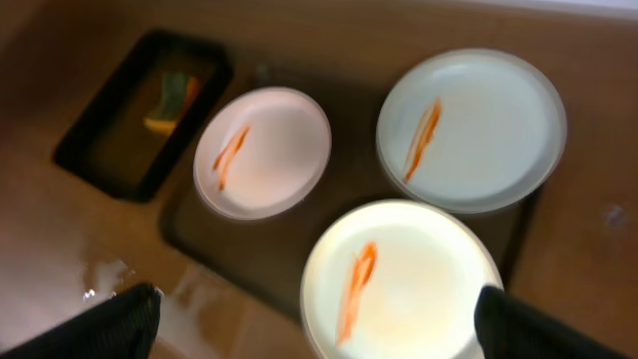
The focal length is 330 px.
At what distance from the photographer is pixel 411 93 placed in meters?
0.410

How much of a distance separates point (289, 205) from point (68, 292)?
0.327m

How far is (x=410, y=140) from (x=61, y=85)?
0.664 metres

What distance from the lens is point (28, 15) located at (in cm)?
77.0

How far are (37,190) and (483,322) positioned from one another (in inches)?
26.40

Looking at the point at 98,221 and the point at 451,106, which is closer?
the point at 451,106

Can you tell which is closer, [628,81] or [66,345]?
[66,345]

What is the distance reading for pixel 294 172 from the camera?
17.06 inches

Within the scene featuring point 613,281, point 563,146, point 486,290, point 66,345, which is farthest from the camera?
point 563,146

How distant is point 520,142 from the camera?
14.53 inches

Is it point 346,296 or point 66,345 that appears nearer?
point 66,345

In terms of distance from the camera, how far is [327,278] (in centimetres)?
35.4

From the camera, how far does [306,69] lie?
0.502m

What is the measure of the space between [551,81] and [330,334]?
39.2cm

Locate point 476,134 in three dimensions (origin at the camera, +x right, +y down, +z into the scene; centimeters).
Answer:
(18.2, -5.2, 38.7)

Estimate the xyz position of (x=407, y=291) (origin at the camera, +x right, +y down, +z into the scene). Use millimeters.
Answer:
(90, 114, 341)

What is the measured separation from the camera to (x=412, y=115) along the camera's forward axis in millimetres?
409

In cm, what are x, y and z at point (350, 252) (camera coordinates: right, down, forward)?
(3.5, 7.9, 36.4)

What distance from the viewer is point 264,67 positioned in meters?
0.524

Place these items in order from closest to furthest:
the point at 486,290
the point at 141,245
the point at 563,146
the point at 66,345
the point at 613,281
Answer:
the point at 66,345, the point at 486,290, the point at 613,281, the point at 563,146, the point at 141,245

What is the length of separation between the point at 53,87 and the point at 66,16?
0.214 metres

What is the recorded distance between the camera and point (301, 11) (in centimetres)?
55.9

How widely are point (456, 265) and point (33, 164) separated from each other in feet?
2.225
